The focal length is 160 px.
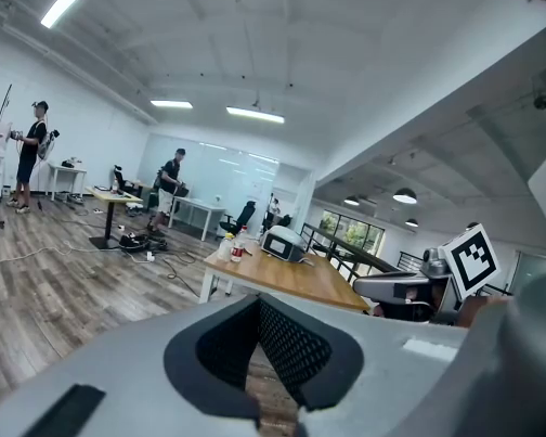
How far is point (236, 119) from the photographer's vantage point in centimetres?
407.2

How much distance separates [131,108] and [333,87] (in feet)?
17.011

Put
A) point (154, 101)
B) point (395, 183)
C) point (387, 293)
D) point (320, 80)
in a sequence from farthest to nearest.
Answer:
point (395, 183)
point (154, 101)
point (320, 80)
point (387, 293)

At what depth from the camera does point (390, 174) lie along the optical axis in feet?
15.087

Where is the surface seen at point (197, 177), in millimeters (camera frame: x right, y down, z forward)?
(-2071, -1136, 4161)

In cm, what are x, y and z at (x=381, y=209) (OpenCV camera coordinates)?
(432.9, -31.0, 596.2)

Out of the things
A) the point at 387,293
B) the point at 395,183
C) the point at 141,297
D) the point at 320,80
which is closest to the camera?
the point at 387,293

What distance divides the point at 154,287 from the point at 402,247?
29.713ft

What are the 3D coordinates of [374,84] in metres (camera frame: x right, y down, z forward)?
(1.446, -1.828, 1.697)

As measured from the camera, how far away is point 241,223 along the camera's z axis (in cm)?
378.7

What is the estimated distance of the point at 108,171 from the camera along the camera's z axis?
127.18 inches

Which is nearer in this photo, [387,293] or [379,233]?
[387,293]

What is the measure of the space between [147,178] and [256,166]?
343.5 centimetres

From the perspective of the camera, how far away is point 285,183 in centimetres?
455.4

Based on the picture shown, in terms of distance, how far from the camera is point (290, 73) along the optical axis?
2546 millimetres

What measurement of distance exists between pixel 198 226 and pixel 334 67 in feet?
15.514

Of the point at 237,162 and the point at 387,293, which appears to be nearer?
the point at 387,293

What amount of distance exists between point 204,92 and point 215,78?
591 mm

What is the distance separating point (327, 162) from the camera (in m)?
3.623

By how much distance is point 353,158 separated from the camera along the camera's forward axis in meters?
2.192

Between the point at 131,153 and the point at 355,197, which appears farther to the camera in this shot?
the point at 355,197

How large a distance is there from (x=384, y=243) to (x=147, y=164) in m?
9.766

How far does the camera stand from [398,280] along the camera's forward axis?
0.182 m
